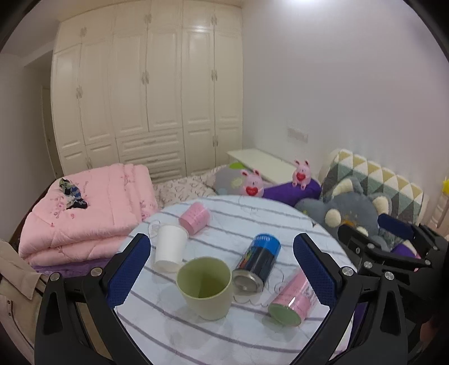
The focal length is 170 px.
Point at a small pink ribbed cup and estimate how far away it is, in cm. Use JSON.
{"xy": [195, 217], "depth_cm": 41.5}
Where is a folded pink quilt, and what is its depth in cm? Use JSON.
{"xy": [87, 213], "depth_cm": 70.3}
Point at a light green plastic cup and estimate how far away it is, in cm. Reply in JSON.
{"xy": [206, 286], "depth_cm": 26.7}
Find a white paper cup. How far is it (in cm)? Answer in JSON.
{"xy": [169, 248], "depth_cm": 31.7}
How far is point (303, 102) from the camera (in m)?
1.216
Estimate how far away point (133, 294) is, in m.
0.256
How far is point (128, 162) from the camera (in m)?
1.764
